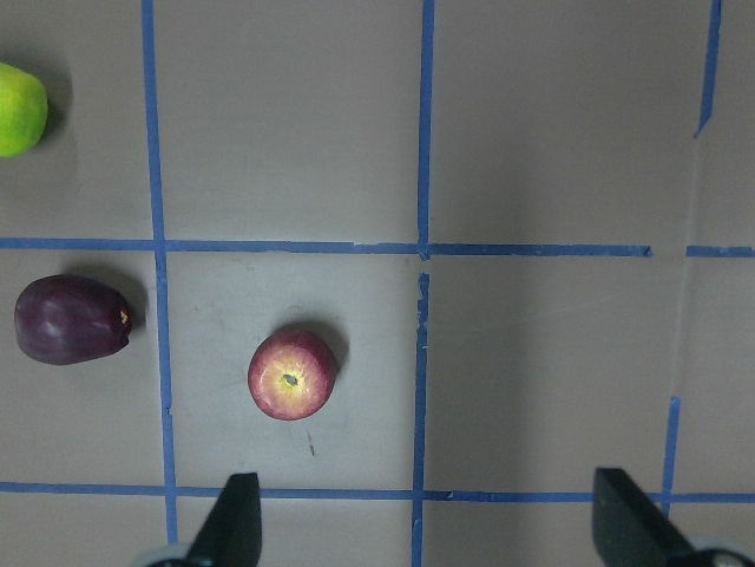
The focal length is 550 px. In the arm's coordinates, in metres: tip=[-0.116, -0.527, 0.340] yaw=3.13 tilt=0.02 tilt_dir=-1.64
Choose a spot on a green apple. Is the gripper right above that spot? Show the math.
Green apple: pixel (18, 109)
Where the gripper would land: (396, 312)
Offset right in the picture ≈ -0.292 m
Offset up in the picture ≈ 0.176 m
Picture right, in the arm's axes = (cos(yaw), sin(yaw)) = (cos(3.13), sin(3.13)) = (-1.000, 0.012)
Picture up, in the arm's axes = (-sin(yaw), cos(yaw)) = (-0.012, -1.000)
Move = offset right × picture right + offset up × picture up = -0.292 × (-1.000, 0.012) + 0.176 × (-0.012, -1.000) = (0.290, -0.180) m
Target = tip + move = (-0.116, -0.527) + (0.290, -0.180) = (0.174, -0.707) m
Length of the move = √(0.290² + (-0.180)²) = 0.341 m
Lined up (within 0.02 m)? 0.341 ≥ 0.02, so no
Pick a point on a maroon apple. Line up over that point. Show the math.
Maroon apple: pixel (291, 375)
Where the gripper would land: (396, 312)
Offset right in the picture ≈ -0.089 m
Offset up in the picture ≈ -0.042 m
Picture right, in the arm's axes = (cos(yaw), sin(yaw)) = (cos(3.13), sin(3.13)) = (-1.000, 0.012)
Picture up, in the arm's axes = (-sin(yaw), cos(yaw)) = (-0.012, -1.000)
Move = offset right × picture right + offset up × picture up = -0.089 × (-1.000, 0.012) + (-0.042) × (-0.012, -1.000) = (0.090, 0.041) m
Target = tip + move = (-0.116, -0.527) + (0.090, 0.041) = (-0.026, -0.486) m
Length of the move = √(0.090² + 0.041²) = 0.099 m
Lined up before the move (within 0.02 m)? 0.099 ≥ 0.02, so no
